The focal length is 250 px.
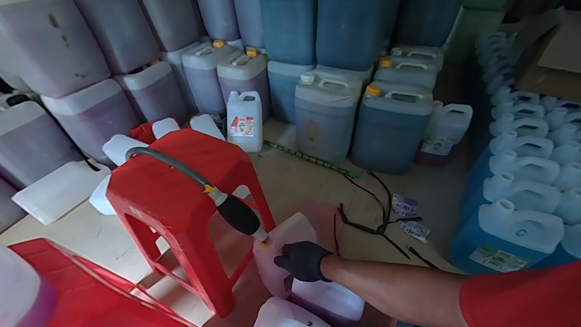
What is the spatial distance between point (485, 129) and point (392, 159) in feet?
1.53

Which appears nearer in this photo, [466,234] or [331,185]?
[466,234]

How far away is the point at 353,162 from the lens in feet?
4.21

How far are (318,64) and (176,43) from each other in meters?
0.89

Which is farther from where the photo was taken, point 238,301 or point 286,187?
point 286,187

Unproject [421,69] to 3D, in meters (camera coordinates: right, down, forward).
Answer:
(0.621, -0.445, 1.165)

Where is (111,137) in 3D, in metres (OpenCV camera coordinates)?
(-0.887, -0.127, 1.217)

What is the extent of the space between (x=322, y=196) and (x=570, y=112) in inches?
45.16

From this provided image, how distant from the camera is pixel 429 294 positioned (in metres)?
0.39

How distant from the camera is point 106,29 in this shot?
1.15 metres

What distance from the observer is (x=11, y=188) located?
1.08 m

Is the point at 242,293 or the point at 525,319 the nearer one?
the point at 525,319

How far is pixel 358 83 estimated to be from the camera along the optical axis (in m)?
1.07

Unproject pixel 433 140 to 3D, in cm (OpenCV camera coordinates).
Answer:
(66.2, -10.7, 113.8)

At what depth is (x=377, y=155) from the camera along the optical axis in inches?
47.61

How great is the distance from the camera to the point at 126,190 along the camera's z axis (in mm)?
597

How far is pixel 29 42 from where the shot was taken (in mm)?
932

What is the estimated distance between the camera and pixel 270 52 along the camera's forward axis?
4.442 ft

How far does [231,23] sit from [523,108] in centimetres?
159.2

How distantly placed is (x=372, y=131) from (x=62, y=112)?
4.535 feet

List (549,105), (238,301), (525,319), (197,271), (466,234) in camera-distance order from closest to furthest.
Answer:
(525,319)
(197,271)
(238,301)
(466,234)
(549,105)

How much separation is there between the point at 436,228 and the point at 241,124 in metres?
1.02

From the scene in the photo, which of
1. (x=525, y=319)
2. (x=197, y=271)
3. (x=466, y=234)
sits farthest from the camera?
(x=466, y=234)
